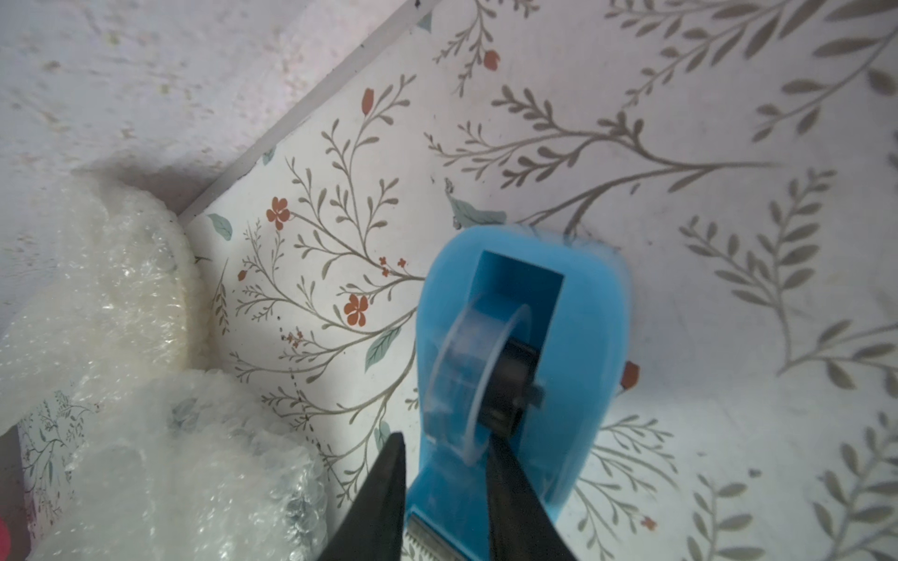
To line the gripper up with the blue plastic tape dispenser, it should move 0.01 metres to the right and 0.04 metres up.
